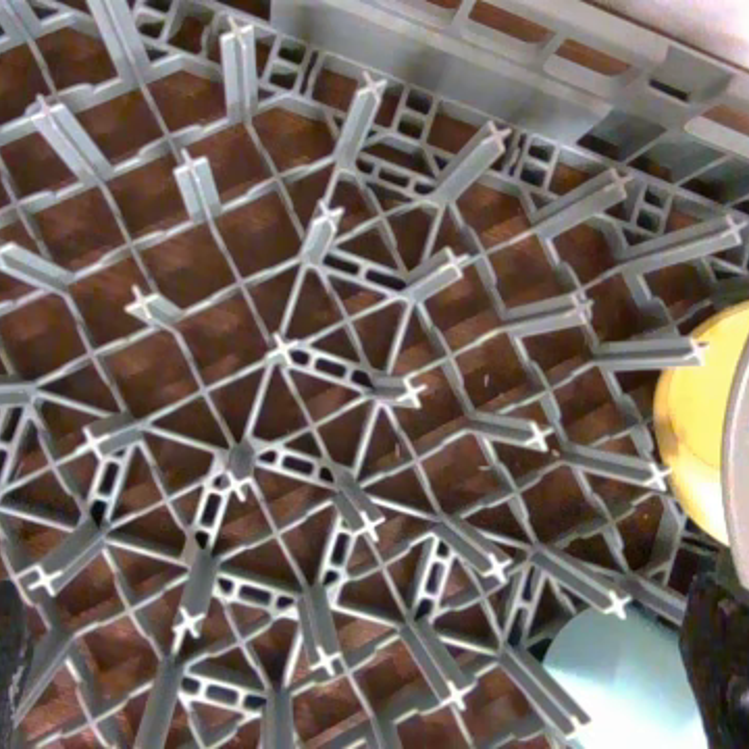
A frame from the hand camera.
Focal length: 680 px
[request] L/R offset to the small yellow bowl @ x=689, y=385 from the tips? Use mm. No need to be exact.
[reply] 144 right
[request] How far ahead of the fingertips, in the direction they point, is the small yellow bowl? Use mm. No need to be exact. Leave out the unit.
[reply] 192
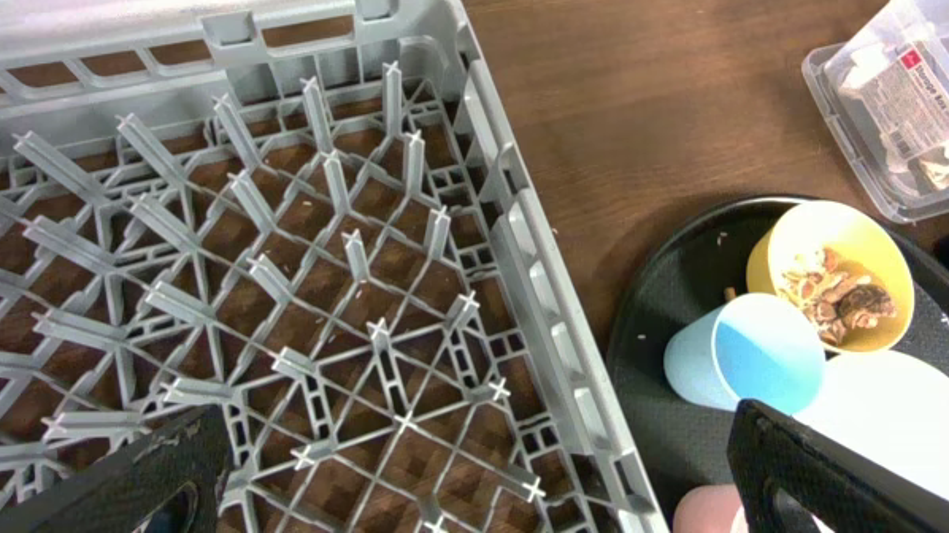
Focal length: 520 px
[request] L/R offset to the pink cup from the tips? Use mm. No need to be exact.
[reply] 150 right
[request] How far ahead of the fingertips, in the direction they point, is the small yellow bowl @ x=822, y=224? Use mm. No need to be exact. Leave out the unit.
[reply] 309
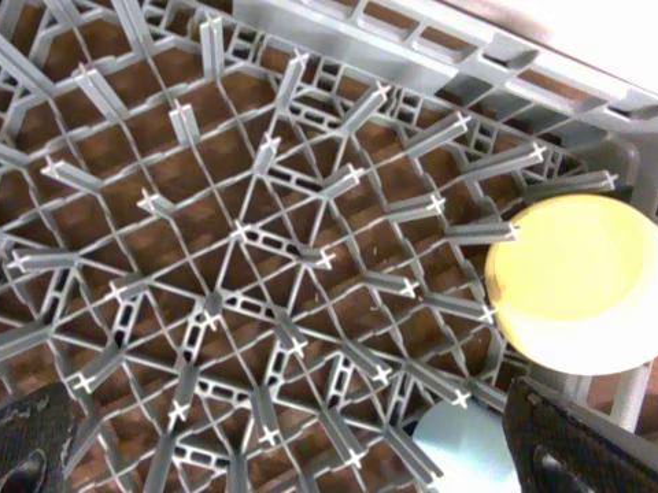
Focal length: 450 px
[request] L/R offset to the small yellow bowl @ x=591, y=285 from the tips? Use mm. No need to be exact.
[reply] 173 right
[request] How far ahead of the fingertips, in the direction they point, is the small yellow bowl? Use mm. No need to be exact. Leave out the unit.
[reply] 149
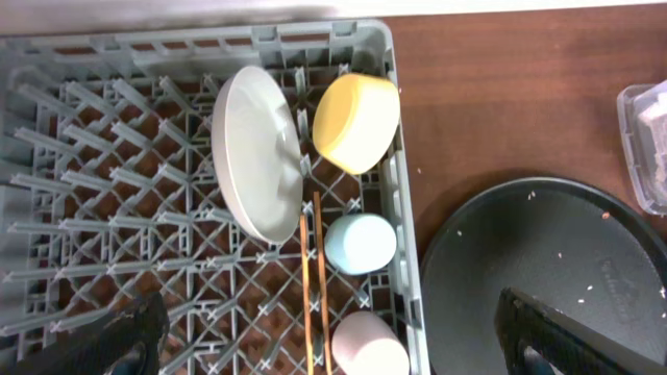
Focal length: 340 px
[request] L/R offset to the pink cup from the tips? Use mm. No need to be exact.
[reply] 36 right
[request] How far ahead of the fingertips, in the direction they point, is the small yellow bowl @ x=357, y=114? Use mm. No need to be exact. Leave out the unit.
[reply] 277
